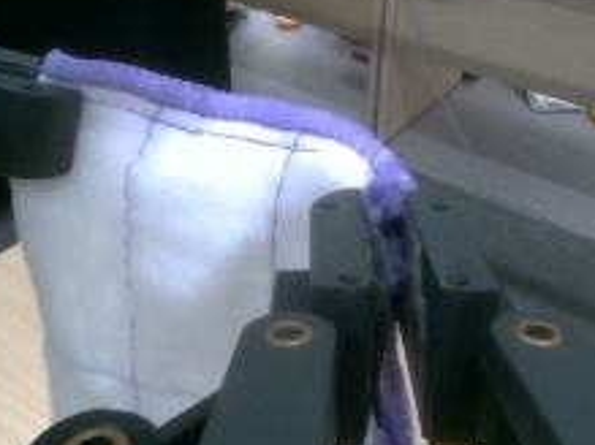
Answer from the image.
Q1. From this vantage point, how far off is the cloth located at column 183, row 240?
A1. Roughly 13.4 cm

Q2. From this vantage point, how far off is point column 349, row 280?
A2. Roughly 7.8 cm

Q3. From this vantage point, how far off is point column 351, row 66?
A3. Roughly 229.5 cm

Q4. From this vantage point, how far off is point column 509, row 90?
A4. Roughly 213.5 cm

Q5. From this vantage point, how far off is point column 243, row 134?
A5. Roughly 12.6 cm

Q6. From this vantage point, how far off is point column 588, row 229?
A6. Roughly 154.8 cm

